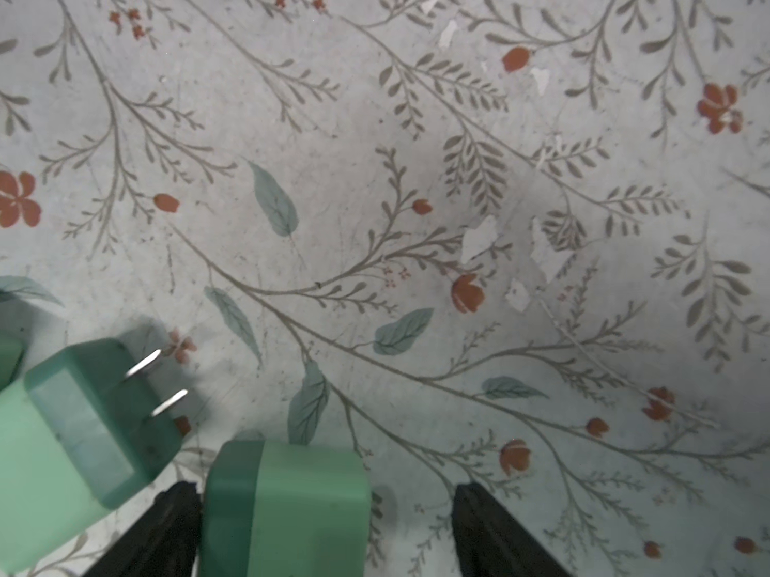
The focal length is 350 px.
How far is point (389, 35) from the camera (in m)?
0.121
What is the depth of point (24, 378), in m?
0.088
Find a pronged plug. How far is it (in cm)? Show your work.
Pixel: (37, 454)
Edge pixels: (11, 385), (103, 517)
Size in the image = sqrt((103 - 11)^2 + (517 - 385)^2) = 161 px
Actual size: about 3.9 cm
Depth = focal length * actual size / size in the image = 350 * 3.9 / 161 = 8.5 cm
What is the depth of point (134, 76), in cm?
11.5
